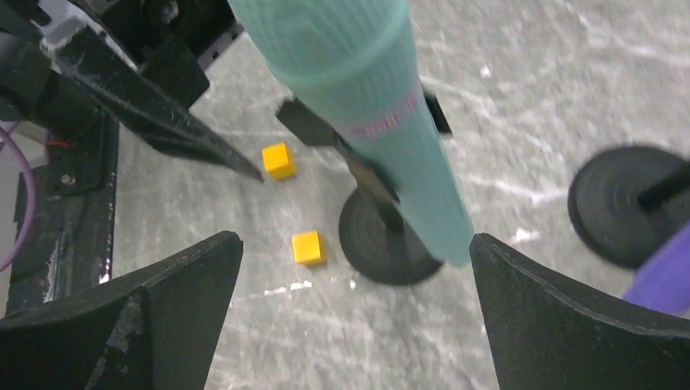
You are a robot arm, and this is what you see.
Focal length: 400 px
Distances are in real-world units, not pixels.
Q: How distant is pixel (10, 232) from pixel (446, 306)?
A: 49.7 centimetres.
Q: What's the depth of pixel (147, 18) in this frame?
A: 23.5 centimetres.
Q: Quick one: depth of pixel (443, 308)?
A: 35.2 centimetres.
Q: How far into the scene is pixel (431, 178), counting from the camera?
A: 17.0 centimetres.
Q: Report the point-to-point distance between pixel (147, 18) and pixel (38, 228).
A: 36.6 centimetres.
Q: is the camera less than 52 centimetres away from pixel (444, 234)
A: Yes.
